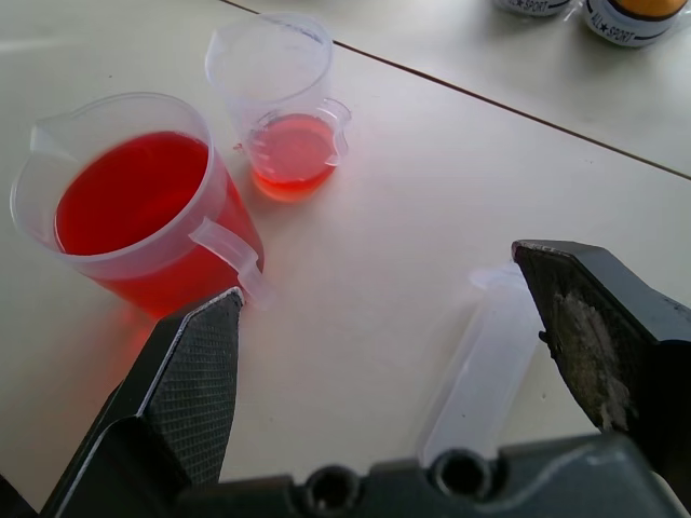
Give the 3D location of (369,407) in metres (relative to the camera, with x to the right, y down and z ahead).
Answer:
(0.015, 0.078, 0.224)

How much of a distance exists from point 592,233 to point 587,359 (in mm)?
223

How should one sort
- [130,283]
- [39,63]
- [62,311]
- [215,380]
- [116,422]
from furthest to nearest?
[39,63] > [62,311] > [130,283] > [215,380] > [116,422]

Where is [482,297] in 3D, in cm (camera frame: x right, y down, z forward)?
(8.2, 2.2, 24.9)

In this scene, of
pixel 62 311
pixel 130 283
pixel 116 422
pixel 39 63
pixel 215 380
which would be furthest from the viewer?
pixel 39 63

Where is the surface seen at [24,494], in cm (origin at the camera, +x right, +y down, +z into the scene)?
(-16.3, 12.2, 21.9)

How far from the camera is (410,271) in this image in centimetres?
25.7

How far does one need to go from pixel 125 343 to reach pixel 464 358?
0.636 ft

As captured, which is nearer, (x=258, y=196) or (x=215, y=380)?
(x=215, y=380)

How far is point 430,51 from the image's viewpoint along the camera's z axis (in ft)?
1.117

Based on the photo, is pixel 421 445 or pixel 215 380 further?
pixel 421 445

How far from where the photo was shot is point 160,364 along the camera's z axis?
6.8 cm

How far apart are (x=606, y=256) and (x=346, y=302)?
0.179 metres

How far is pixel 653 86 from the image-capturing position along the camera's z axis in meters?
0.314

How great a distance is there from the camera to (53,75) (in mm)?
351

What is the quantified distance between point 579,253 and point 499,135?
0.248 metres

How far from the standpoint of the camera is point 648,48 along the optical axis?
328 mm

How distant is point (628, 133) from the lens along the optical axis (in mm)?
297

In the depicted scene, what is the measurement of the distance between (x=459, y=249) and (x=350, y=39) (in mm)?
202

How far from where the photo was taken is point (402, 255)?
0.262m

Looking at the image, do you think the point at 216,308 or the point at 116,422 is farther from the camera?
the point at 216,308

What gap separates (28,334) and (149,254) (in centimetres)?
14.9

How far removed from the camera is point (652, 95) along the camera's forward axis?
311 mm
